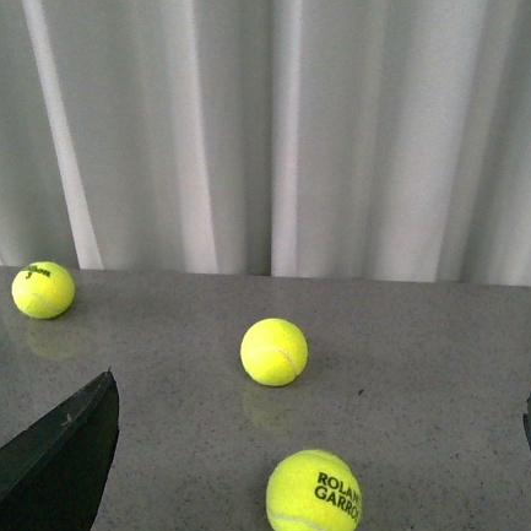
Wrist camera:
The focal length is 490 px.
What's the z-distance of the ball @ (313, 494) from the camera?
roughly 32.2 cm

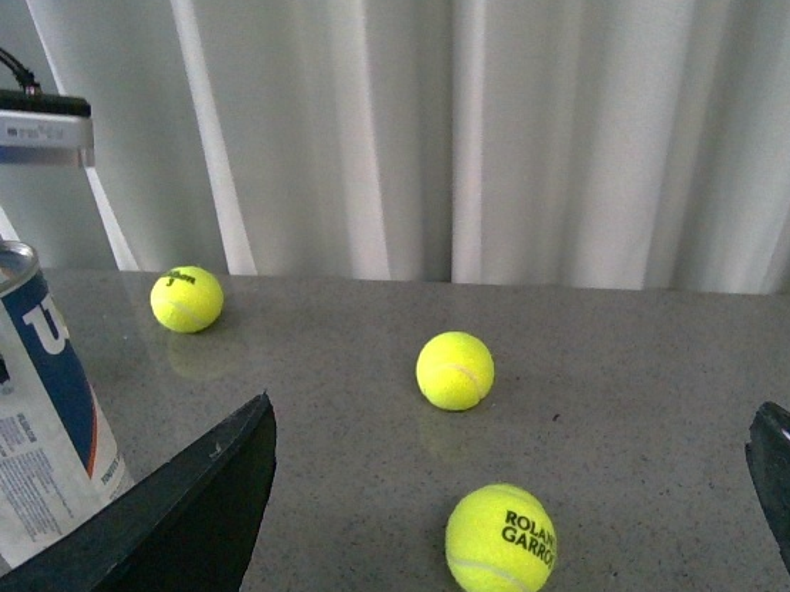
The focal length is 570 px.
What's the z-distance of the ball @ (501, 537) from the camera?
roughly 32.1 cm

